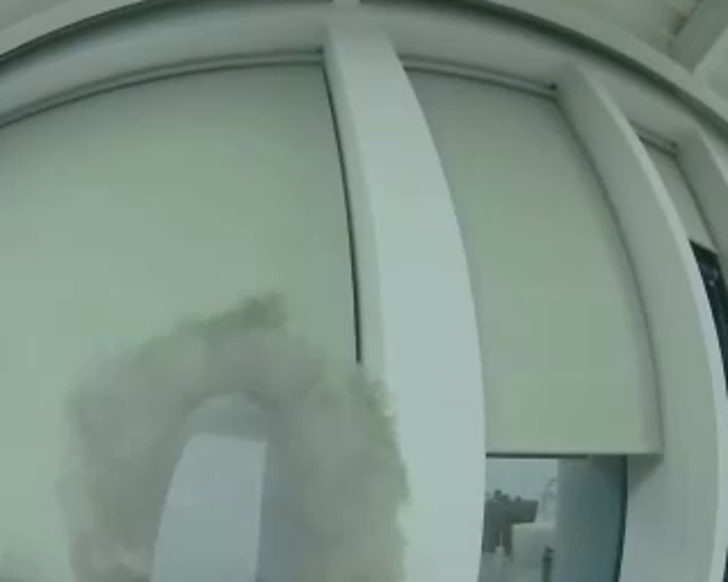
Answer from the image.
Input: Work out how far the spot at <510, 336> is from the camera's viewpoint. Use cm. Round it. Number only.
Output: 97
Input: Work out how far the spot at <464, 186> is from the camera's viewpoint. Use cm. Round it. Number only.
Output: 116
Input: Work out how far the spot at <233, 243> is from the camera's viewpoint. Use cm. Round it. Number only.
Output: 92
